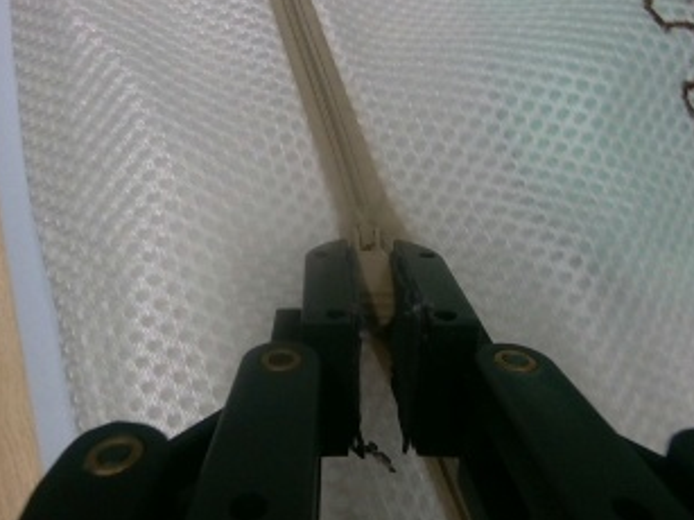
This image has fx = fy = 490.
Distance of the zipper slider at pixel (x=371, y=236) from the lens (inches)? 4.2 inches
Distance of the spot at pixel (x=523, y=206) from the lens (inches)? 5.2 inches
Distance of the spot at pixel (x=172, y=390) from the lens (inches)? 4.5 inches
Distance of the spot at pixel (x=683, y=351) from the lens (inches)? 5.1 inches
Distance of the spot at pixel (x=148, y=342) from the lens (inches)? 4.7 inches
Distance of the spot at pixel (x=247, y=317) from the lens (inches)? 4.4 inches
